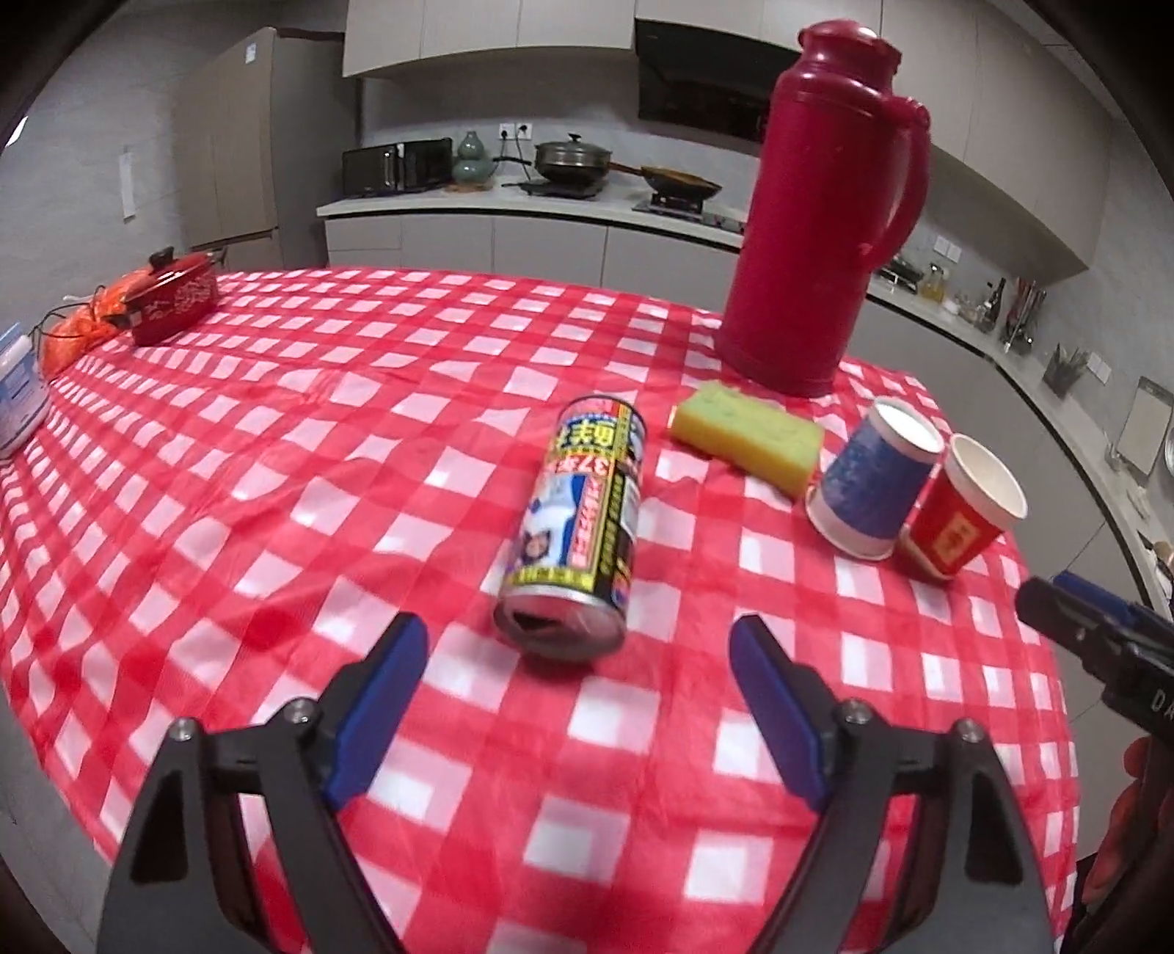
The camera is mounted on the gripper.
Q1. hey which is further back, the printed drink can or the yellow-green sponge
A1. the yellow-green sponge

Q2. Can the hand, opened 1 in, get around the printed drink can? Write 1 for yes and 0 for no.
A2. 0

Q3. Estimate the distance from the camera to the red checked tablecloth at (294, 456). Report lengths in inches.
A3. approx. 10.0 in

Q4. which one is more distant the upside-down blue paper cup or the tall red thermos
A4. the tall red thermos

